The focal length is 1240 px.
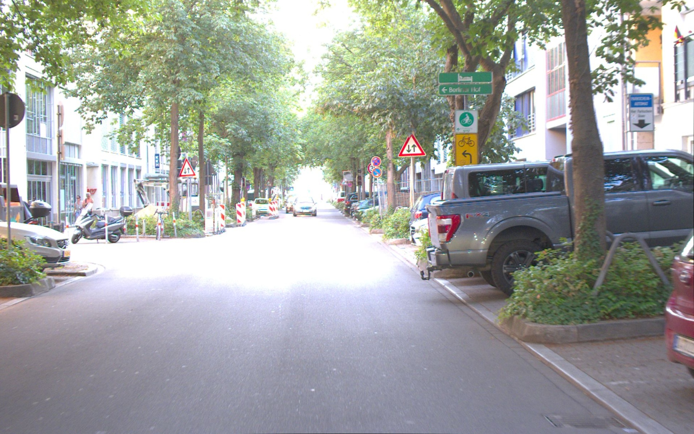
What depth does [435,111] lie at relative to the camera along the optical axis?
120ft

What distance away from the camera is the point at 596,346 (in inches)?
477

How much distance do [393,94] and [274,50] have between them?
12746 mm

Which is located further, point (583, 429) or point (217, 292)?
point (217, 292)

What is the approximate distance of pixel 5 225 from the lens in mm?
22249

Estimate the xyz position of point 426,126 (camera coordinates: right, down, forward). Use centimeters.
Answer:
(253, -263, 3822)

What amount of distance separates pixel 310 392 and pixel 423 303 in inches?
311

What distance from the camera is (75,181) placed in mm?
57470

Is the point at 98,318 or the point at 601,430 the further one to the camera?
the point at 98,318

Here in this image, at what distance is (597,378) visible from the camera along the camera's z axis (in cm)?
1027

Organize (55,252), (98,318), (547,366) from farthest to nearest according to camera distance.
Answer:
(55,252) > (98,318) > (547,366)

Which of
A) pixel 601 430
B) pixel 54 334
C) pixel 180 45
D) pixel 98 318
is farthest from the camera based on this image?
pixel 180 45

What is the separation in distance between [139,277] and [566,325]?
1207cm

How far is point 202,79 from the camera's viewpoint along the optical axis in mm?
50099

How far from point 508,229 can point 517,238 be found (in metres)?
0.38

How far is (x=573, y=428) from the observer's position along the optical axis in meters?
8.30

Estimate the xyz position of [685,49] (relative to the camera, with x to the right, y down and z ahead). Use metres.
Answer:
(8.29, -3.94, 30.16)

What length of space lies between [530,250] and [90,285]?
7.90m

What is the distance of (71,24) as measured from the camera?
2520 cm

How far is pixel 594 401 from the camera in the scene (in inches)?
368

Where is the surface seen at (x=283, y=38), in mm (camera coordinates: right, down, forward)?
(-2354, -6606, 47346)

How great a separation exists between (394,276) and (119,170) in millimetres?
47749

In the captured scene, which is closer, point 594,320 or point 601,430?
point 601,430
